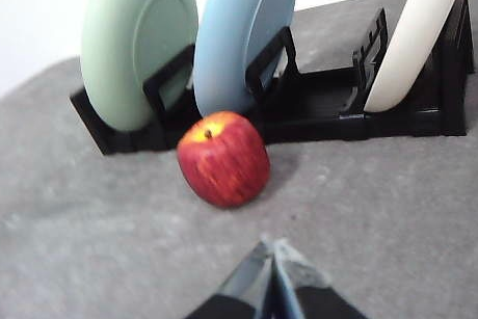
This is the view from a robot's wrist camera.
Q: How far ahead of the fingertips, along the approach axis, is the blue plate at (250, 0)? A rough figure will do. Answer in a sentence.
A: The gripper's remaining advance to be level with the blue plate at (250, 0) is 27 cm.
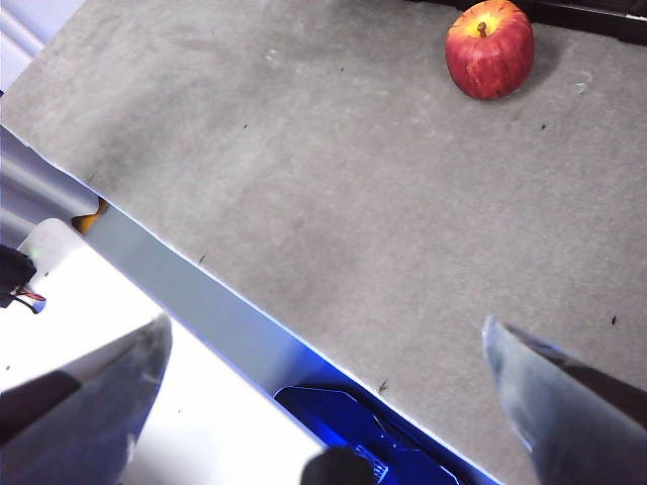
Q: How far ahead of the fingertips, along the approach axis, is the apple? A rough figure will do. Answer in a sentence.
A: The gripper's remaining advance to be level with the apple is 27 cm.
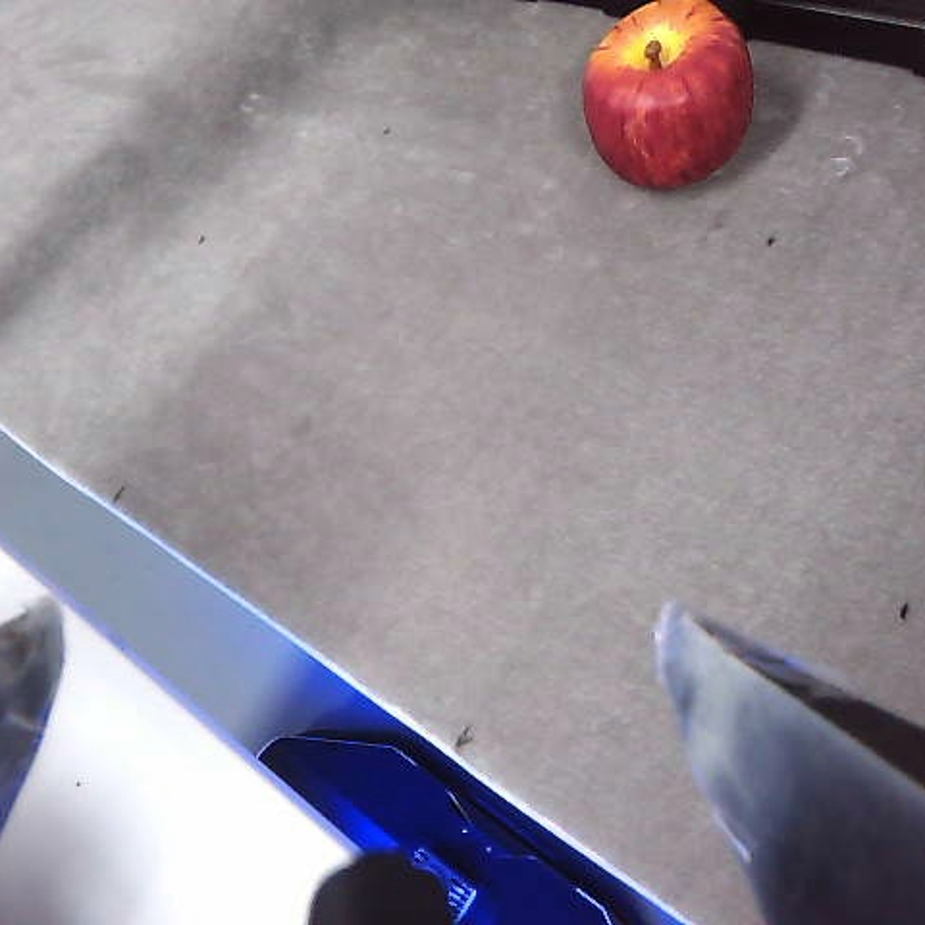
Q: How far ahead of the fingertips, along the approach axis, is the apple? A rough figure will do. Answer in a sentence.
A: The gripper's remaining advance to be level with the apple is 27 cm.
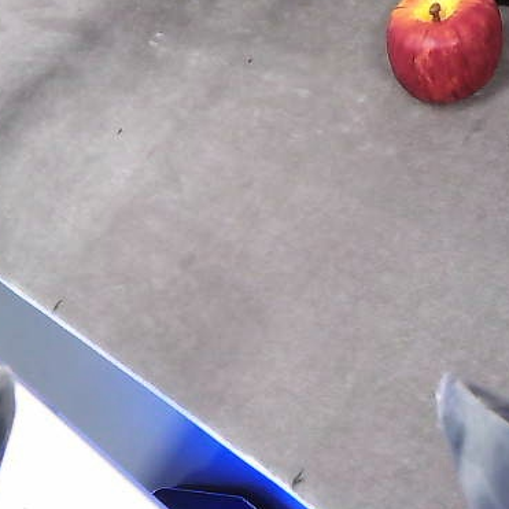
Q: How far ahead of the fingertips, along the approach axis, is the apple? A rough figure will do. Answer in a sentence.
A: The gripper's remaining advance to be level with the apple is 28 cm.
